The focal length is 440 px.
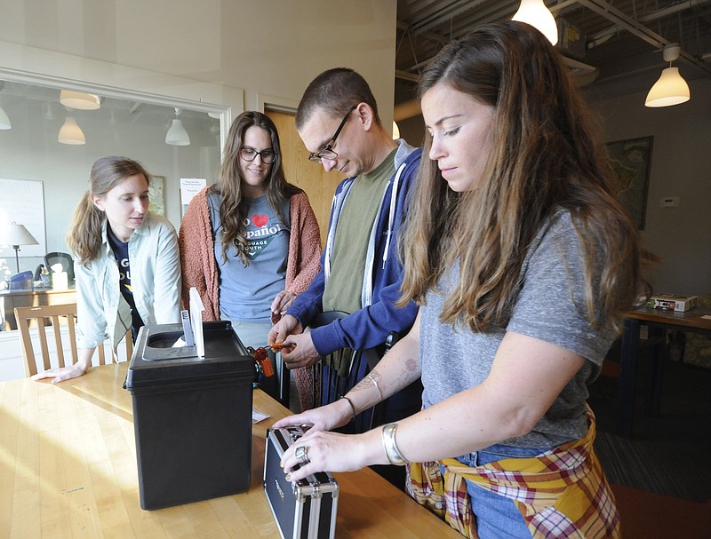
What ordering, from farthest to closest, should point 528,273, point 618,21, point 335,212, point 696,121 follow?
point 696,121 → point 618,21 → point 335,212 → point 528,273

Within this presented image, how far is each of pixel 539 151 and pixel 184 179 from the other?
3009 millimetres

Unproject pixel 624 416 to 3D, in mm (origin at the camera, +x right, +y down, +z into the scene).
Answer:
(1741, 955, 2881)

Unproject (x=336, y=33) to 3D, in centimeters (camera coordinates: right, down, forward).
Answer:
(-15, -184, 346)

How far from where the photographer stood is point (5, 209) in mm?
2643

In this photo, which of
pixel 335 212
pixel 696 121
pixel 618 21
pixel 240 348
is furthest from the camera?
pixel 696 121

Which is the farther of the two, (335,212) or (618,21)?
(618,21)

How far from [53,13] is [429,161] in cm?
265

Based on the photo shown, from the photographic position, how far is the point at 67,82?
251 cm

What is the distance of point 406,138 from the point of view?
781cm

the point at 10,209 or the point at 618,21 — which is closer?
the point at 10,209

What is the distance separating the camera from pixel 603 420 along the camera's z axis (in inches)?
124

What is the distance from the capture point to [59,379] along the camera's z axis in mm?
1380

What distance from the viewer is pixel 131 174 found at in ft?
5.78

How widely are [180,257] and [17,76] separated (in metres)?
1.54

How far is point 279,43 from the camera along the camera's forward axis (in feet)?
10.6

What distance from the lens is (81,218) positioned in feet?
5.84

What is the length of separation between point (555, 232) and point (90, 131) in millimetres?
3078

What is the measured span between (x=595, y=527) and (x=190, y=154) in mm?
3166

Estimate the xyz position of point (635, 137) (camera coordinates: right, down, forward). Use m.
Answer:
(3.47, -1.64, 5.52)

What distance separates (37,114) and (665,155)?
617 centimetres

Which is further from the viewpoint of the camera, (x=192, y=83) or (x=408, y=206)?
(x=192, y=83)

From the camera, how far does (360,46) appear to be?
11.8 ft
